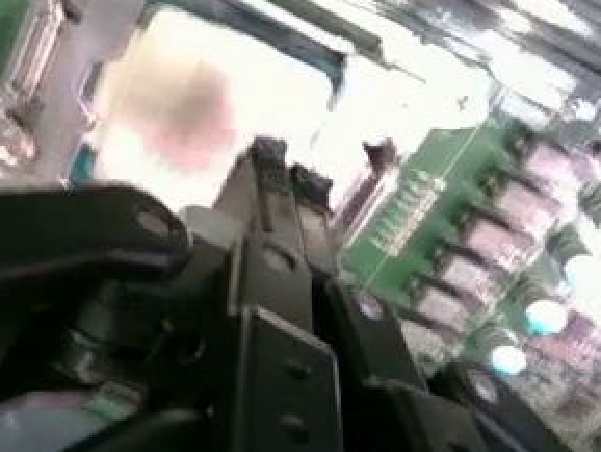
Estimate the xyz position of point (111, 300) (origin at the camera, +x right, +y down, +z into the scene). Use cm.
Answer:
(-2.4, 1.0, 10.5)

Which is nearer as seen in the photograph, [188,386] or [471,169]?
[188,386]

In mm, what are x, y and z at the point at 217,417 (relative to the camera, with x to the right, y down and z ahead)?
(-9, 20, 84)

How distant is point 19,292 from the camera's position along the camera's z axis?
0.297 feet

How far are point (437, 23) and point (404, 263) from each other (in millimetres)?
57

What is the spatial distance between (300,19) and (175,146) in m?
0.036

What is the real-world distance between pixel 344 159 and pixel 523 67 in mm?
40

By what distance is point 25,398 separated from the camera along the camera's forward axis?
10.1cm

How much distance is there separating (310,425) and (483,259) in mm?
117

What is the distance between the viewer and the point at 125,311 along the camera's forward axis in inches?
4.18

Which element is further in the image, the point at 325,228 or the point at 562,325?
the point at 562,325

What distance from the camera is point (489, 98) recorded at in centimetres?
17.9

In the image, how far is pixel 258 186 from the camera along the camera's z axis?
0.494ft

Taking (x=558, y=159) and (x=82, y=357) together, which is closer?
(x=82, y=357)

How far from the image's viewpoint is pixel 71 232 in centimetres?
9.9

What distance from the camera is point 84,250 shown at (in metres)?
0.097

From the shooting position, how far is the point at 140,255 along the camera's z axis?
0.104 m

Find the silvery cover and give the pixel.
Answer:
(75, 11)
